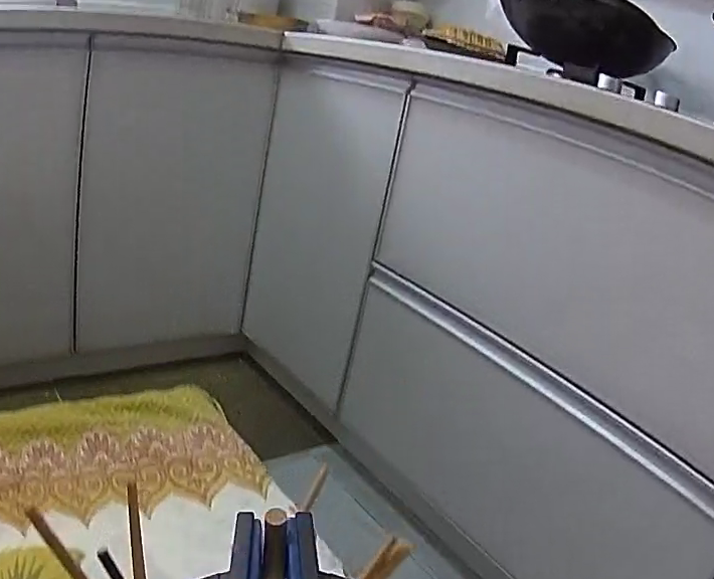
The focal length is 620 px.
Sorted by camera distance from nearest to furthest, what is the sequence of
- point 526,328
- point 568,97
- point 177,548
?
point 177,548, point 568,97, point 526,328

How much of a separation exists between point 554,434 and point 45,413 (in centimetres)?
65.1

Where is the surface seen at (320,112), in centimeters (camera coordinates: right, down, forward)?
(-6.4, -34.3, 116.2)

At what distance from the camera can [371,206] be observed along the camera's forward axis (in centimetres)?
107.2

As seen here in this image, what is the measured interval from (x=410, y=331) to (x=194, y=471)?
0.503m

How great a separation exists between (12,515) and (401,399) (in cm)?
68.9

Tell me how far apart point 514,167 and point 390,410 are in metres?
0.478

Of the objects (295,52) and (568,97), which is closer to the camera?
(568,97)

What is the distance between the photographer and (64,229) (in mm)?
1088

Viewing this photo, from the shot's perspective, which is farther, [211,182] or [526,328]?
[211,182]

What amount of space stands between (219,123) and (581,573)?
104.1 centimetres

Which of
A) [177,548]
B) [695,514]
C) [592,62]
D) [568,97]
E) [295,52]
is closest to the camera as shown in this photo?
[177,548]

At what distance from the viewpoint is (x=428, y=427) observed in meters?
1.002

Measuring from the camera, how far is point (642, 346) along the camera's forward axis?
0.704 m

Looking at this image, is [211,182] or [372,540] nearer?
[372,540]

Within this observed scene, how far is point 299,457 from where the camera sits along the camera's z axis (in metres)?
1.187

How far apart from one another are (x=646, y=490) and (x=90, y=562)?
64.6 cm

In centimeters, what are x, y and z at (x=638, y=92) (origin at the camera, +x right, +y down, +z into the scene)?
(53.4, -38.3, 105.0)

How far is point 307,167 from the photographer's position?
1.205m

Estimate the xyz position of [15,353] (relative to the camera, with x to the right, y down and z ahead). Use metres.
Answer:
(-0.684, 0.113, 1.110)

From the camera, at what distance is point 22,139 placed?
969 millimetres

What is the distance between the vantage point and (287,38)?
46.50 inches

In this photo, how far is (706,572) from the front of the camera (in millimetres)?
618
